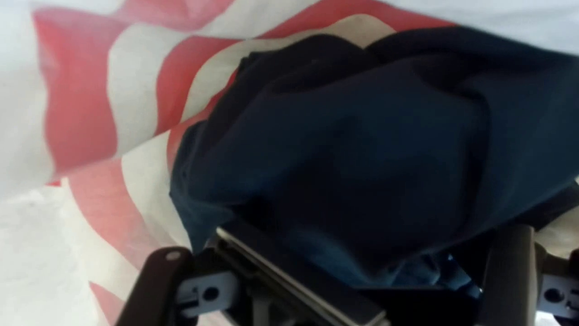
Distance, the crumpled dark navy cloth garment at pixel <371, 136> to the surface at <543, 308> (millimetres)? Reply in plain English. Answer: The distance of the crumpled dark navy cloth garment at pixel <371, 136> from the surface at <543, 308> is about 62 millimetres.
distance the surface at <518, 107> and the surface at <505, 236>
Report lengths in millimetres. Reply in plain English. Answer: A string stretched from the surface at <518, 107> to the surface at <505, 236> would measure 42 millimetres.
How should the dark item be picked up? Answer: Pinch a raised fold, then lift.
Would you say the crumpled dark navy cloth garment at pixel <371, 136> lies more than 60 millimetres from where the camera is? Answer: Yes
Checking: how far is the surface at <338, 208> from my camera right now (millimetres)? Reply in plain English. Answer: The picture puts the surface at <338, 208> at a depth of 112 millimetres.
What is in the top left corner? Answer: It is fabric or sheet material with red and white stripes.
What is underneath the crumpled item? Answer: A red and white striped material.
